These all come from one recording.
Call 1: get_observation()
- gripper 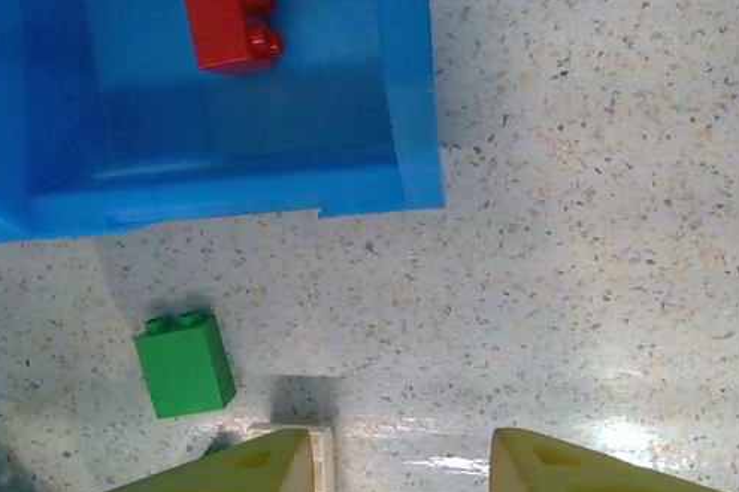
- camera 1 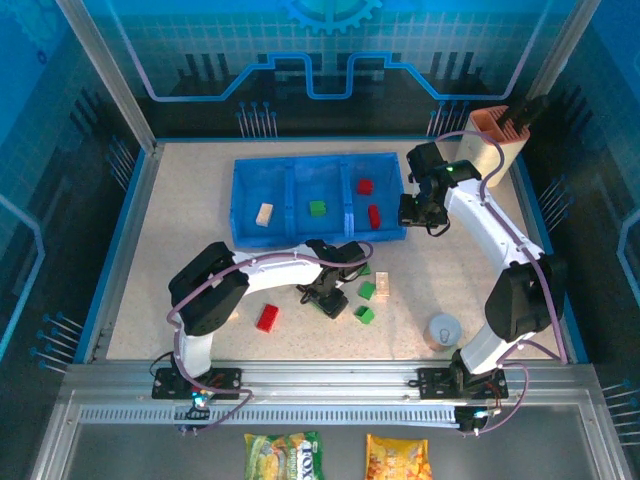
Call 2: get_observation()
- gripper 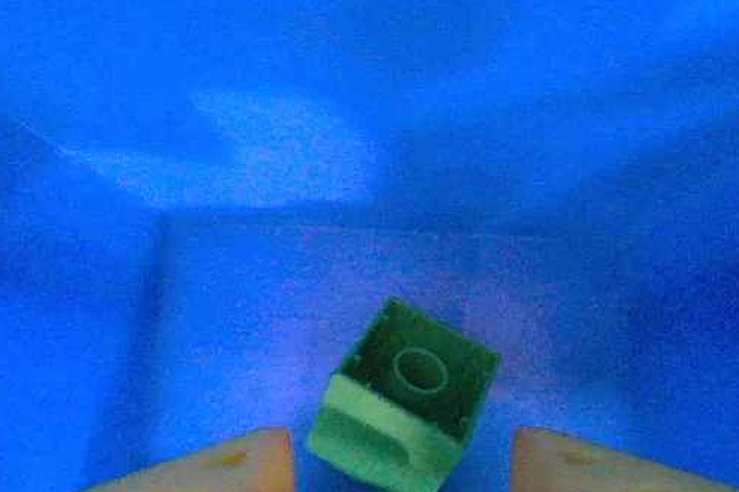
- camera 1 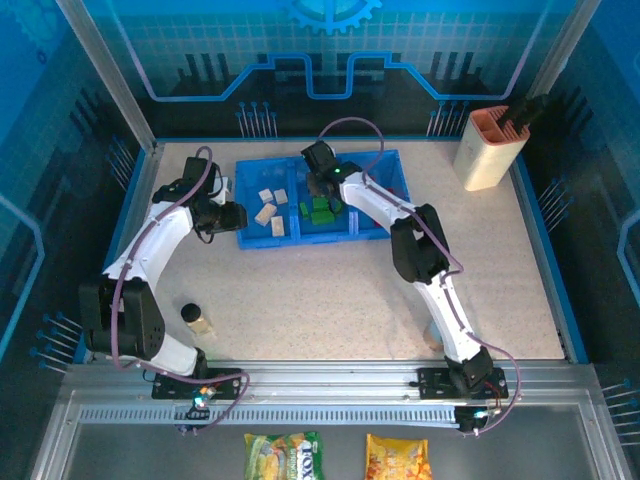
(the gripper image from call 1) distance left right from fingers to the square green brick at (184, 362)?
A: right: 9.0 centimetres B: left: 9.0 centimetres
B
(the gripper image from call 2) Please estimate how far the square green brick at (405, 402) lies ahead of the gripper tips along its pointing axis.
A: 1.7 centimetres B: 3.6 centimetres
B
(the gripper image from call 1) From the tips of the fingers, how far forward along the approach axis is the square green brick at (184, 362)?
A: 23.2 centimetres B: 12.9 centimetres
B
